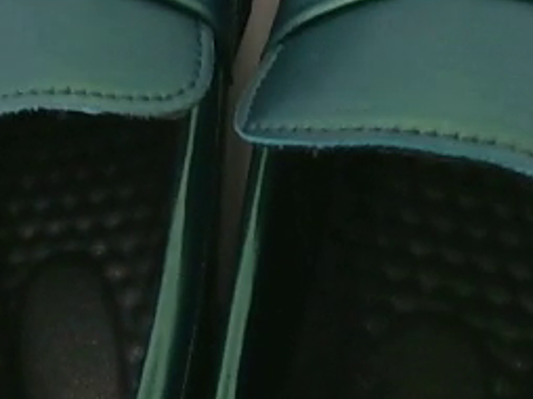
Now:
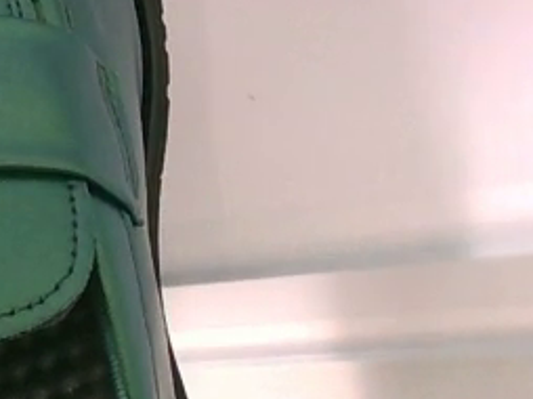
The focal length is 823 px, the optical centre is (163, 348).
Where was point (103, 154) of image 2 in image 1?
moved
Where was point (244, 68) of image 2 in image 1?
out of view
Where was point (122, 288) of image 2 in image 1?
moved
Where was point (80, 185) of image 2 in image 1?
moved
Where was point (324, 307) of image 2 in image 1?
out of view
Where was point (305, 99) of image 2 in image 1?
out of view
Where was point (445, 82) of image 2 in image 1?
out of view
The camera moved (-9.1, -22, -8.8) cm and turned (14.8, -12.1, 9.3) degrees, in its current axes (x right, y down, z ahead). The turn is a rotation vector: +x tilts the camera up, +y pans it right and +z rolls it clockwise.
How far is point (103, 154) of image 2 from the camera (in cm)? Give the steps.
Match in image 1: it moved, so can't triangulate
Depth by eye ≈ 13.0 cm
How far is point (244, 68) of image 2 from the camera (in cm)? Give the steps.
Match in image 1: out of view, so can't triangulate
Depth by eye ≈ 24.2 cm
